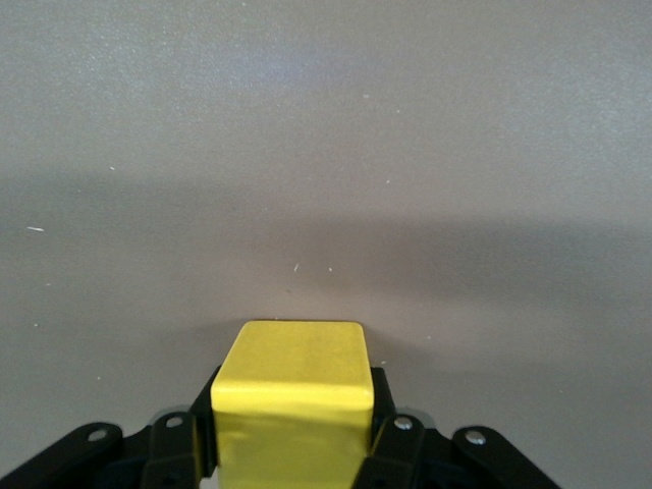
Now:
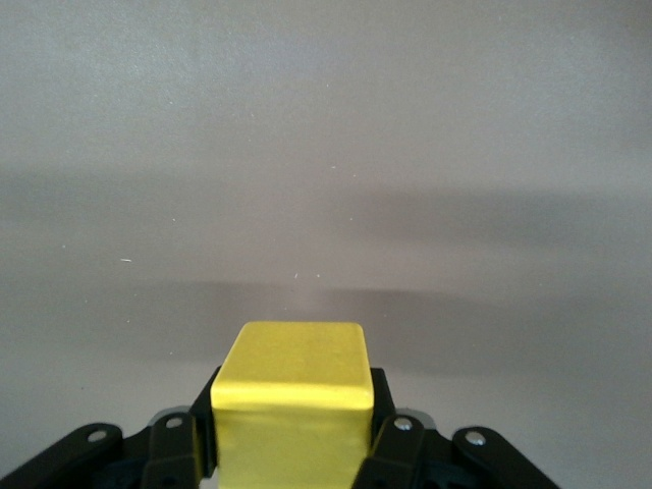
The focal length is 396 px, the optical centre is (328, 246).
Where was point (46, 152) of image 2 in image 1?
out of view
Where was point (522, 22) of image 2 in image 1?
out of view
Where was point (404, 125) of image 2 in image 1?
[484, 36]
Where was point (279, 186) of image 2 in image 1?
[280, 125]
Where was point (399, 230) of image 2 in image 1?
[462, 206]
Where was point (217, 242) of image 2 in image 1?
[178, 210]
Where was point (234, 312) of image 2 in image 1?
[199, 321]
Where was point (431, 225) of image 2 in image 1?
[512, 201]
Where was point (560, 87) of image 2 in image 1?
out of view
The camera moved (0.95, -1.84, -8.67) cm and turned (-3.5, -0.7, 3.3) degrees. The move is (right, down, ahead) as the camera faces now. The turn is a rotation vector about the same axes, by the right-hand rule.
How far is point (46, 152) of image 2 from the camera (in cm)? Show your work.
Same point in image 1: out of view, so can't triangulate
Depth by eye ~ 23.1 cm
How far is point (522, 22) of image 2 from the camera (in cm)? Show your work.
Same point in image 1: out of view, so can't triangulate
Depth by eye ~ 20.1 cm
